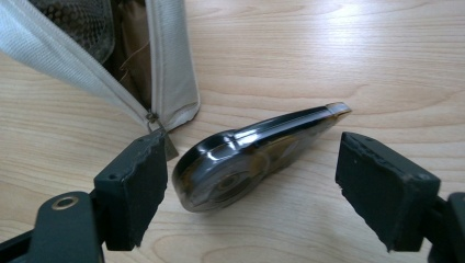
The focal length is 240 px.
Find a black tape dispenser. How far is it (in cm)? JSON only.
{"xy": [247, 159], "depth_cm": 10.8}
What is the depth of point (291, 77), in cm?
17.9
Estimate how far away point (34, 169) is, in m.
0.177
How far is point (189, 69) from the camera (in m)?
0.139
